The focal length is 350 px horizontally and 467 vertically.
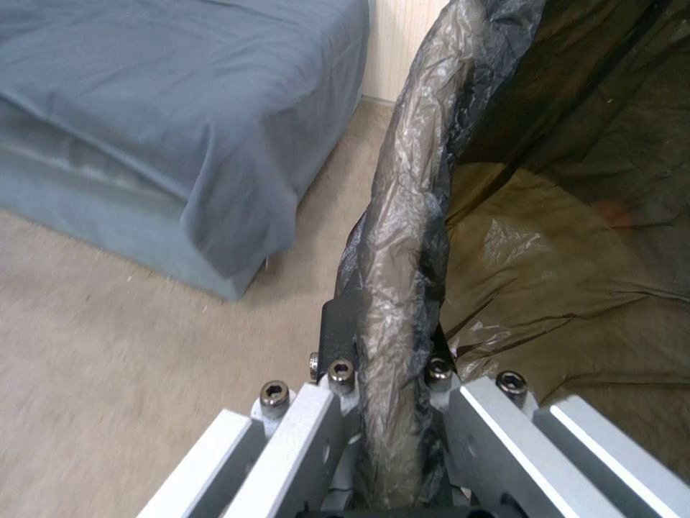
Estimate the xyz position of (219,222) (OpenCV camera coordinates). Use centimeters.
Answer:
(-16.9, -4.2, 48.3)

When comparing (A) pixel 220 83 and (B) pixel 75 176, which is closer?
(A) pixel 220 83

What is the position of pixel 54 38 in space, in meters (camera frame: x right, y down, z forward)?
(-0.483, -0.283, 0.586)

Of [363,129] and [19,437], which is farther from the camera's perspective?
[363,129]

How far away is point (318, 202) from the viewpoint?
0.834 metres

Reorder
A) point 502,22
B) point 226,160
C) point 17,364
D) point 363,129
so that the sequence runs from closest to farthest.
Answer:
point 502,22 → point 226,160 → point 17,364 → point 363,129

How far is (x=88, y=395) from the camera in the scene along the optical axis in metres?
0.540

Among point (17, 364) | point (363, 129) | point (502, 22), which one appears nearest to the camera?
point (502, 22)

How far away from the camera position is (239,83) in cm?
50.9

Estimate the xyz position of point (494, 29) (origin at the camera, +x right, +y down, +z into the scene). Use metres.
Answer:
(0.051, -0.059, 0.117)

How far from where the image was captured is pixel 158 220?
58.7 cm

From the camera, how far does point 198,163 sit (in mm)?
460

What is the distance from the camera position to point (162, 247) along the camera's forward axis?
0.631m

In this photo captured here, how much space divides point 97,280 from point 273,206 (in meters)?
0.411

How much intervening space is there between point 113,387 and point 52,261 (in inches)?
11.70

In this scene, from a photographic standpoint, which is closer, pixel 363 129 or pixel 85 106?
pixel 85 106

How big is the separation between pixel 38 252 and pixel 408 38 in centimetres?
98.7

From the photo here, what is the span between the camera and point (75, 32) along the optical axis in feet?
1.991

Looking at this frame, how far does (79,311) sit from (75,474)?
9.54 inches

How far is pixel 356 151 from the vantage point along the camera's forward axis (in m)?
0.962

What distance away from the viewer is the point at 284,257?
2.380 feet

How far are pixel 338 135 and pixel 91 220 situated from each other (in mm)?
518

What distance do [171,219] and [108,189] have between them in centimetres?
12.1
